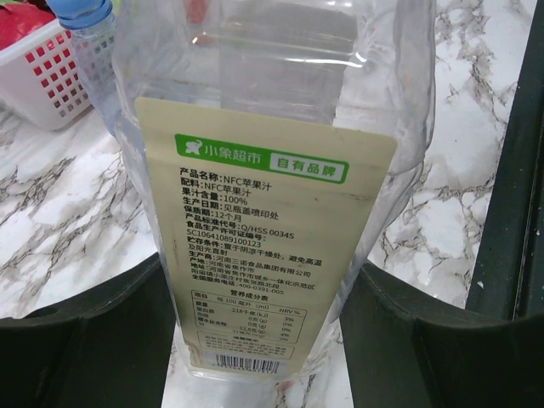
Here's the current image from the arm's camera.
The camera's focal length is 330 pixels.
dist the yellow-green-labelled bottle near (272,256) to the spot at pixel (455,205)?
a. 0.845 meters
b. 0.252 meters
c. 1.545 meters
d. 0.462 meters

b

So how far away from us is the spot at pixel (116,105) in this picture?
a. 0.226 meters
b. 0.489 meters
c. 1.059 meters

a

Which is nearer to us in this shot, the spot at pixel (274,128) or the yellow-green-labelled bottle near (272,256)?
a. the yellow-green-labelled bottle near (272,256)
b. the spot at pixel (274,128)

b

